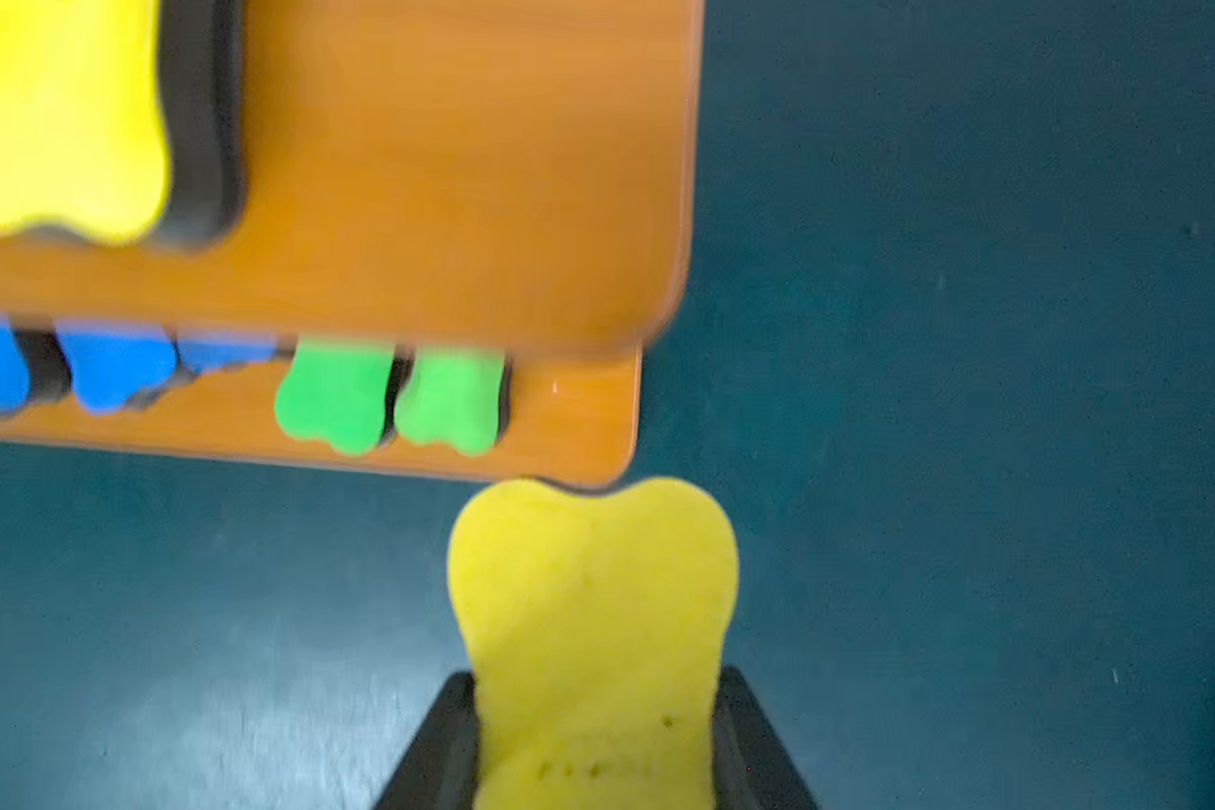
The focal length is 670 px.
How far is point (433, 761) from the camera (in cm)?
7.4
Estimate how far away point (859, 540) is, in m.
0.257
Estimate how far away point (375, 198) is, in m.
0.124
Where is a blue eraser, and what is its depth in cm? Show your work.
Position in the image: (124, 362)
Endpoints: (70, 368), (179, 371)
Apparent size = √((179 − 70)² + (371 − 368)²) = 109 px
Physical size ≈ 3.8 cm
Depth = focal length × physical size ÷ apparent size = 670 × 3.8 ÷ 109 = 23.4 cm
